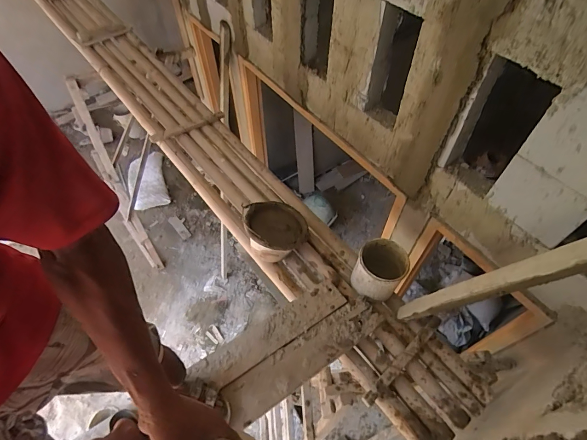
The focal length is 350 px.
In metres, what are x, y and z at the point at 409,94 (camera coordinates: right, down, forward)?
(0.397, -0.430, 1.187)

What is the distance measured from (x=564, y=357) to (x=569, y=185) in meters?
0.63

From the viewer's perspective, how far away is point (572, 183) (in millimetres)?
902

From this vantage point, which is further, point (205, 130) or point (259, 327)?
point (205, 130)

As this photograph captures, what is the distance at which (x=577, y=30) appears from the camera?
0.74 meters

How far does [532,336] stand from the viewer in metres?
1.25

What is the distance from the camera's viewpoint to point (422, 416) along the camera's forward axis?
1178 millimetres

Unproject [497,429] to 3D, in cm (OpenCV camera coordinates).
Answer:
(69.2, 70.8, 117.1)

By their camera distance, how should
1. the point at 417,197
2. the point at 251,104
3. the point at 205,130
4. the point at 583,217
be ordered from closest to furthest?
the point at 583,217, the point at 417,197, the point at 205,130, the point at 251,104

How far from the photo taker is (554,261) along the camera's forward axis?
825 millimetres

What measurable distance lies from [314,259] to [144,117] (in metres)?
1.37

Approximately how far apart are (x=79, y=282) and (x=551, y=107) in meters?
1.06

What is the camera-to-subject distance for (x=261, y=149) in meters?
2.70

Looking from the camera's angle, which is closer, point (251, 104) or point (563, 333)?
point (563, 333)

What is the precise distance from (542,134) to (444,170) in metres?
0.35

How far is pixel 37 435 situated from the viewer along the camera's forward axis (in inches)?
21.66

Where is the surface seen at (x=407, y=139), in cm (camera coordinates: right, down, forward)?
(43.3, -30.5, 131.4)

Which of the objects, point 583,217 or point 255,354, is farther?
point 255,354

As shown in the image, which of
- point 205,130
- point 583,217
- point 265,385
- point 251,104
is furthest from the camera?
point 251,104

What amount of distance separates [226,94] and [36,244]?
232.5 cm

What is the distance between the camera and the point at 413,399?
120.6 centimetres

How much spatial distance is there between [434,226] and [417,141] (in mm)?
373

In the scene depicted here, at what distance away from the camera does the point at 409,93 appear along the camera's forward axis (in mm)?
1185
